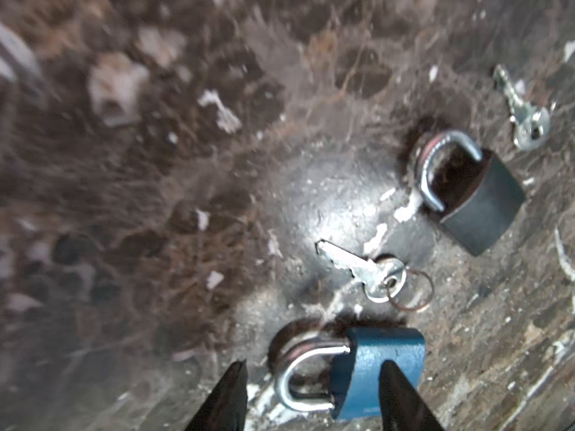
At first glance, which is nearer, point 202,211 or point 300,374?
point 202,211

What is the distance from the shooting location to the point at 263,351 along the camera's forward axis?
4.44 inches

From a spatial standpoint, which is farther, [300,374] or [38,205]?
[300,374]

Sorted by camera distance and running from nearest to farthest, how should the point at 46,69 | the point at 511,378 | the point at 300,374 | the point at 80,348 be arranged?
the point at 46,69 < the point at 80,348 < the point at 300,374 < the point at 511,378

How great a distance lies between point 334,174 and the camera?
0.098 meters

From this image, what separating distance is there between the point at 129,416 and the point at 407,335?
109 mm

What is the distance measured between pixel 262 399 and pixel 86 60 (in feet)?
0.402

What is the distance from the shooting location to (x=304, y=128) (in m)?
0.091

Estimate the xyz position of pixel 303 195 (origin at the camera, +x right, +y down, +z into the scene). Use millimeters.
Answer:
(6, -7, 97)

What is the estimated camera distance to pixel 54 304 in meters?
0.090

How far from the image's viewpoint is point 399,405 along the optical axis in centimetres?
7.2

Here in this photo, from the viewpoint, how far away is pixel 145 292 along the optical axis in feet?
0.311

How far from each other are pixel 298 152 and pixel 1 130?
7.5cm

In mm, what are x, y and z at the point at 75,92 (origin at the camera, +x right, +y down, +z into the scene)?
(-52, -29, 76)

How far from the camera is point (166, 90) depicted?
80 millimetres

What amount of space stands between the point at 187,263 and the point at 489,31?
0.422 feet

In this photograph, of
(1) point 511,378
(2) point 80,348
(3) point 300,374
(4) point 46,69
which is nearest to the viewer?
(4) point 46,69

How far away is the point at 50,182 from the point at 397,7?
11.0cm

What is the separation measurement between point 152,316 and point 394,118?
0.103 metres

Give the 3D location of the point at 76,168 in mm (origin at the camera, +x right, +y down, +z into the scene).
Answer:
(-55, -12, 81)

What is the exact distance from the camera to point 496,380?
0.525 ft

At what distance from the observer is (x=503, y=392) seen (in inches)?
6.52

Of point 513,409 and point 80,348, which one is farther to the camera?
point 513,409
